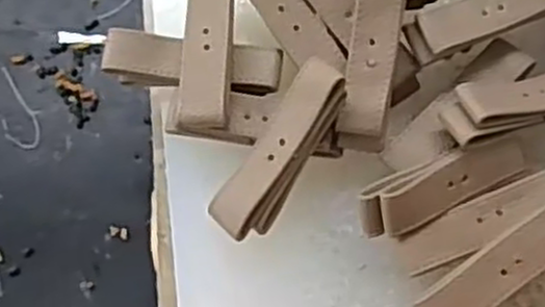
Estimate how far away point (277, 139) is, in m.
0.273
